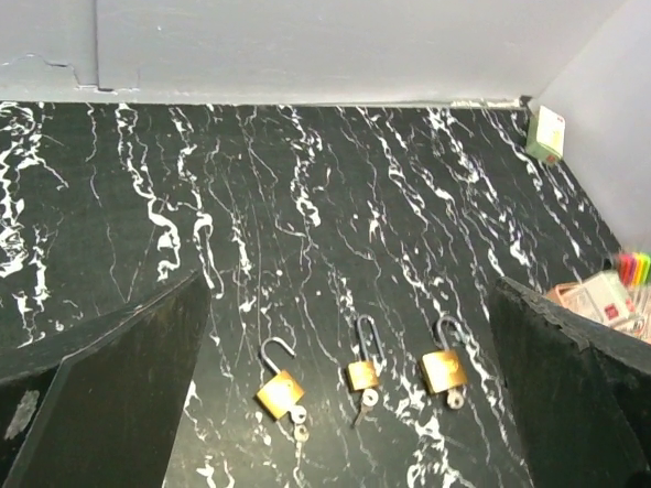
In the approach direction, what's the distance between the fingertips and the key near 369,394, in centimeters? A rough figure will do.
10 cm
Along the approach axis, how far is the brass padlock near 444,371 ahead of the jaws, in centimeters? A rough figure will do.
13 cm
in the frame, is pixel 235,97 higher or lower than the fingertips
higher
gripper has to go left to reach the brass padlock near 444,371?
no
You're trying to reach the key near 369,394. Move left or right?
right
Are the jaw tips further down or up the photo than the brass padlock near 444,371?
up
